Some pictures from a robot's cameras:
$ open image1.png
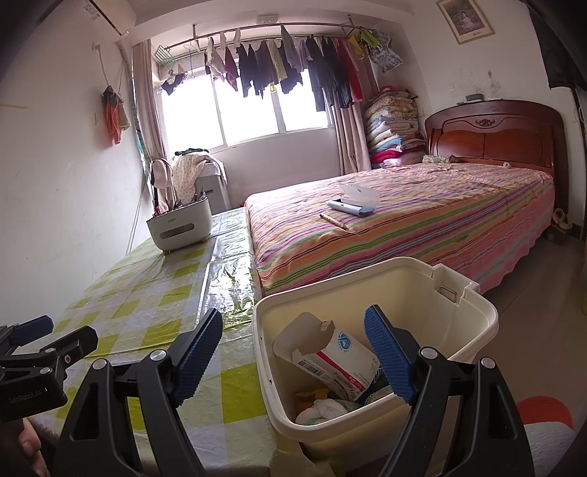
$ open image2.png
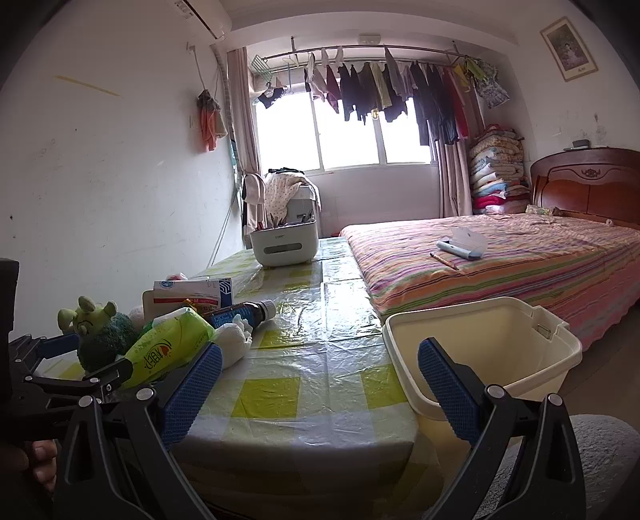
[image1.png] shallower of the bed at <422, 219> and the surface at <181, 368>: The surface at <181, 368>.
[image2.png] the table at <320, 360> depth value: 24 cm.
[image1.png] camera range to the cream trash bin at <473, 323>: 17 cm.
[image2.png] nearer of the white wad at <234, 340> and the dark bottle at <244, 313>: The white wad.
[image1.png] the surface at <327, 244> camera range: 42 cm.
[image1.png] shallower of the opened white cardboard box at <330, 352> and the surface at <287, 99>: The opened white cardboard box at <330, 352>.
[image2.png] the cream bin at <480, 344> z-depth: 28 cm.
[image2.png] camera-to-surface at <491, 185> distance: 210 cm.
